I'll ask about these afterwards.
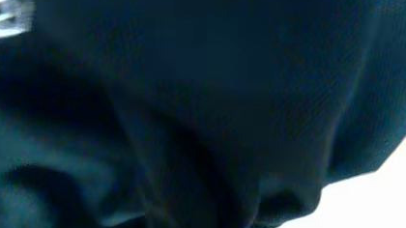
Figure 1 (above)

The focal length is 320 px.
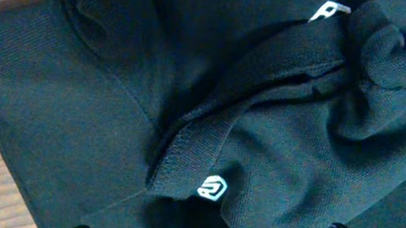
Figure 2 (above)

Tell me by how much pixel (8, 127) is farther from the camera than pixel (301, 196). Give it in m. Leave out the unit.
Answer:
0.025
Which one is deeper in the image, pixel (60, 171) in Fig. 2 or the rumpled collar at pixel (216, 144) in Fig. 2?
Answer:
pixel (60, 171) in Fig. 2
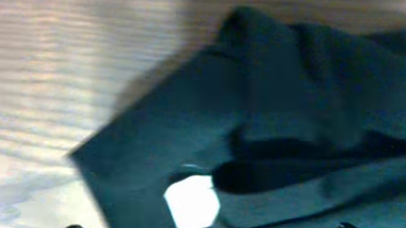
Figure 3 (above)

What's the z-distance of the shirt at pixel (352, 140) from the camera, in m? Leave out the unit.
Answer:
0.134
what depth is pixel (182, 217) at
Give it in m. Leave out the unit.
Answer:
0.170
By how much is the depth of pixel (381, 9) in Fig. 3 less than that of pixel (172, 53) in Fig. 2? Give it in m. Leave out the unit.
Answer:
0.024
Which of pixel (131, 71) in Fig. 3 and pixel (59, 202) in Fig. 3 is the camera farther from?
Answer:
pixel (59, 202) in Fig. 3
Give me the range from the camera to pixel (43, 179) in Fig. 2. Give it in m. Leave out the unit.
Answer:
0.170
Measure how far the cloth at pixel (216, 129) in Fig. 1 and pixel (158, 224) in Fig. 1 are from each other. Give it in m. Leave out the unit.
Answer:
0.036
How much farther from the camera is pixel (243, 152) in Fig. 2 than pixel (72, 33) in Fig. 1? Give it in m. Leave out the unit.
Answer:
0.055
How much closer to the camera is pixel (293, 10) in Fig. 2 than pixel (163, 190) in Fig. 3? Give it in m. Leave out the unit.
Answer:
0.025
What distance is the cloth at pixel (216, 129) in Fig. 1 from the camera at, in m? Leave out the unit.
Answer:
0.091
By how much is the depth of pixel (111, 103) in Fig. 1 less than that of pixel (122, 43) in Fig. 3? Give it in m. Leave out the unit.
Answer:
0.057
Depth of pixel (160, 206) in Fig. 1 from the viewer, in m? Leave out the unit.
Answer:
0.093
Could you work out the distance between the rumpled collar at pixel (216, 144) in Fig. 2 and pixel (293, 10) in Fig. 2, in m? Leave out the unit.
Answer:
0.068
